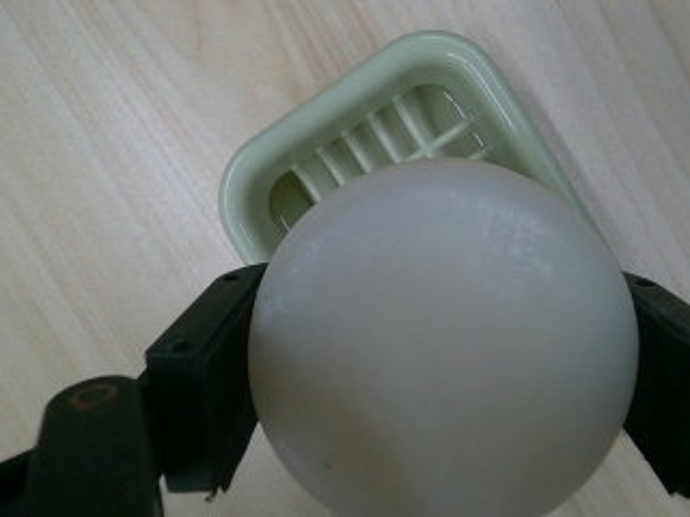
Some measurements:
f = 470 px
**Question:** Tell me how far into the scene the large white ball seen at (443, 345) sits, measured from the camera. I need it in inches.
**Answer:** Around 2.8 inches.

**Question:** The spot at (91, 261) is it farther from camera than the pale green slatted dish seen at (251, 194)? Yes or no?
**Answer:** yes

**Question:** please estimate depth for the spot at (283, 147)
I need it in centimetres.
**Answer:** It's about 13.1 centimetres away.

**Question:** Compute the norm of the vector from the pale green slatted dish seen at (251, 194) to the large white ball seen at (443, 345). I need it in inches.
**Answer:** 3.2 inches

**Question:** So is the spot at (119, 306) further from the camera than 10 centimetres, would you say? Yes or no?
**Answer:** yes

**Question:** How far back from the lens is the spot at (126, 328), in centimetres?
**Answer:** That's 17.4 centimetres.

